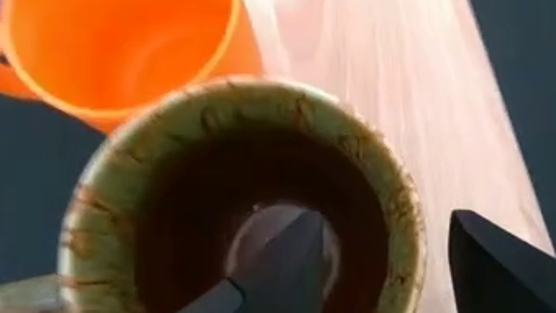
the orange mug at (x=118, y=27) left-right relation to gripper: left
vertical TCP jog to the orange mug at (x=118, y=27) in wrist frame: up 1.9 cm
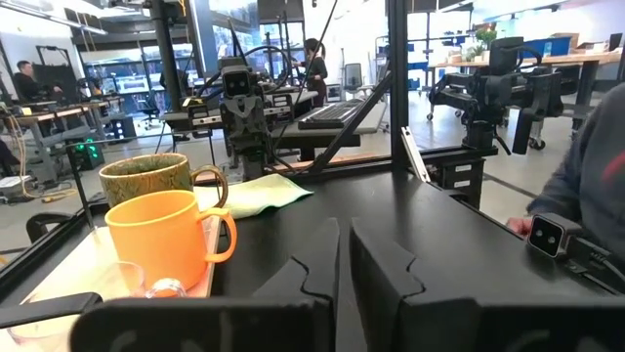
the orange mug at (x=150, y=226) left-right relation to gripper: left
